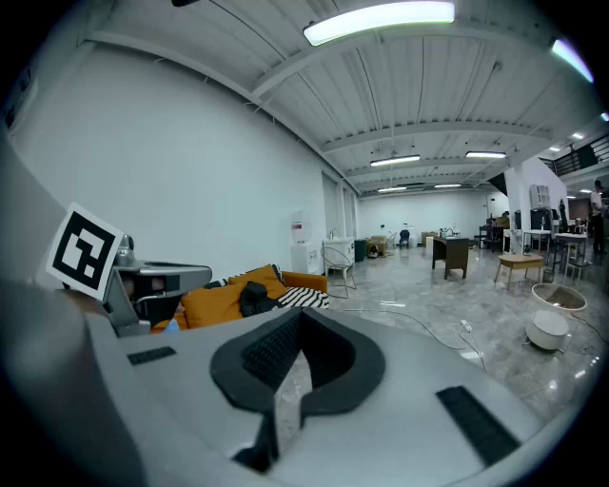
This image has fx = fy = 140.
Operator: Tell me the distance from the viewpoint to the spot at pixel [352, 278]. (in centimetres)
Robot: Approx. 275.9cm.
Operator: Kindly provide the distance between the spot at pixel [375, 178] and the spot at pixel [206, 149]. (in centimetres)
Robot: Approx. 510.1cm.
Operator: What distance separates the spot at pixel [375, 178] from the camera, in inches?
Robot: Approx. 181.6in.
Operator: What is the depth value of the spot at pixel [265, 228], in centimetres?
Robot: Approx. 172.4cm.
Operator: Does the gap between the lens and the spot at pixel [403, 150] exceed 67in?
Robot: Yes.
